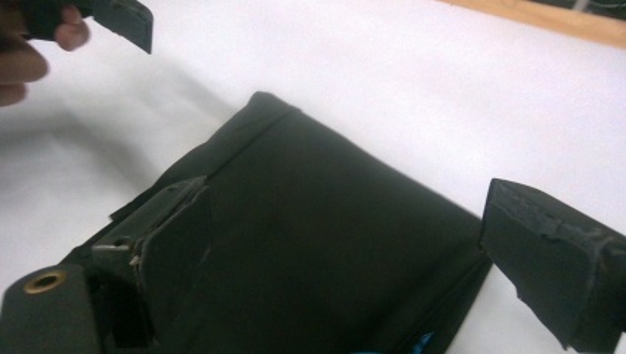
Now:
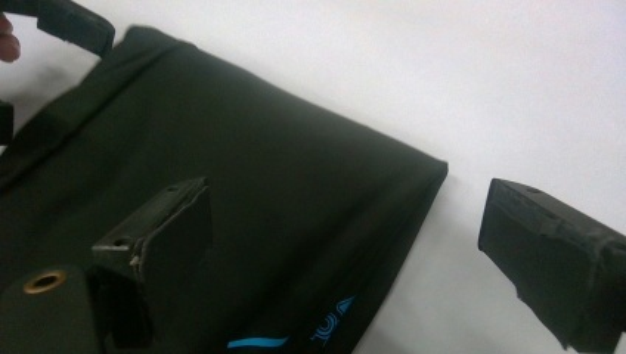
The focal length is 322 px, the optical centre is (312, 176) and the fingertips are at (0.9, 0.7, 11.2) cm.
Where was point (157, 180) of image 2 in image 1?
[270, 229]
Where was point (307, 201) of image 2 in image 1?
[395, 253]
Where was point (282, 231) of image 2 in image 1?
[375, 276]
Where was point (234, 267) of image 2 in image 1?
[336, 300]
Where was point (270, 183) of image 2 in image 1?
[365, 235]
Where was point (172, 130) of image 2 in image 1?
[284, 182]
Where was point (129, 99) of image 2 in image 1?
[250, 152]
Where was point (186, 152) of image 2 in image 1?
[296, 201]
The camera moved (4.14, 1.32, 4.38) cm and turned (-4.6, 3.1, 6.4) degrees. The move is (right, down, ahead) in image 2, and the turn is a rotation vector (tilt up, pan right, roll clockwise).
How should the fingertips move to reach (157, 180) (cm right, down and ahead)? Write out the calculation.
Match in image 1: (270, 229)
Lens distortion: small
Corrected for the turn = (270, 229) rotated by (4.6, -3.1, -6.4) degrees = (257, 208)
Parallax in x = 257 - 157 = 100 px
Pixels from centre = 257 - 312 = -55 px
Depth = (focal length * move right - pixels from centre * move ahead) / parallax = (322 * 4.14 - (-55) * 4.38) / 100 = (1333.08 - (-240.9)) / 100 = 1573.98 / 100 = 15.7 cm
Right of the camera = (x - centre x) * depth / focal length = (157 - 312) * 15.7 / 322 = -7.6 cm
Down from the camera = (y - centre y) * depth / focal length = (180 - 176) * 15.7 / 322 = 0.2 cm
Offset = (right, down, depth) - fingertips = (-7.6, 0.2, 15.7) - (0.9, 0.7, 11.2) = (-8.5, -0.5, 4.5) cm
Would closing now pinch that exact spot? no
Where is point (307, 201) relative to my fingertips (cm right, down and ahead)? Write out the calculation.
Match in image 1: (395, 253)
Lens distortion: small
Corrected for the turn = (395, 253) rotated by (4.6, -3.1, -6.4) degrees = (382, 217)
Parallax in x = 382 - 307 = 75 px
Pixels from centre = 382 - 312 = 70 px
Depth = (focal length * move right - pixels from centre * move ahead) / parallax = (322 * 4.14 - 70 * 4.38) / 75 = (1333.08 - 306.6) / 75 = 1026.48 / 75 = 13.7 cm
Right of the camera = (x - centre x) * depth / focal length = (307 - 312) * 13.7 / 322 = -0.2 cm
Down from the camera = (y - centre y) * depth / focal length = (201 - 176) * 13.7 / 322 = 1.1 cm
Offset = (right, down, depth) - fingertips = (-0.2, 1.1, 13.7) - (0.9, 0.7, 11.2) = (-1.1, 0.4, 2.5) cm
Would closing now pinch that exact spot? no
